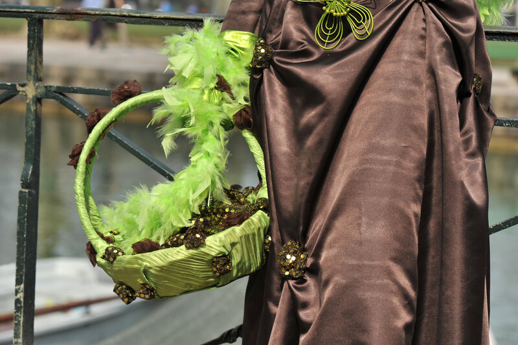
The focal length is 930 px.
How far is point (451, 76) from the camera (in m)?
1.879
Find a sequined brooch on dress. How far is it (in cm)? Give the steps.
Position in the image: (292, 260)
Edges: (291, 240), (293, 278)
Apparent span = √((293 − 291)² + (278 − 240)²) = 38 px
Physical span ≈ 7.6 cm
Depth = focal length × physical span / apparent span = 930 × 7.6 / 38 = 186.0 cm
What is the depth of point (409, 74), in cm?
187.3
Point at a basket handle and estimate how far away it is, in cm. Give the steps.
Position in the image: (93, 142)
Edges: (74, 187), (248, 130)
Apparent span = √((248 − 74)² + (187 − 130)²) = 183 px
Physical span ≈ 38.5 cm
Depth = focal length × physical span / apparent span = 930 × 38.5 / 183 = 195.7 cm
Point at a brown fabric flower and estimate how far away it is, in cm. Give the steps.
Position in the image: (125, 91)
Edges: (110, 100), (140, 84)
Apparent span = √((140 − 110)² + (100 − 84)²) = 34 px
Physical span ≈ 7.2 cm
Depth = focal length × physical span / apparent span = 930 × 7.2 / 34 = 196.9 cm
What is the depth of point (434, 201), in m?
1.872
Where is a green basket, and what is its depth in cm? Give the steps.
Position in the image: (171, 259)
Edges: (78, 172), (245, 275)
Apparent span = √((245 − 78)² + (275 − 172)²) = 196 px
Physical span ≈ 39.6 cm
Depth = focal length × physical span / apparent span = 930 × 39.6 / 196 = 187.9 cm
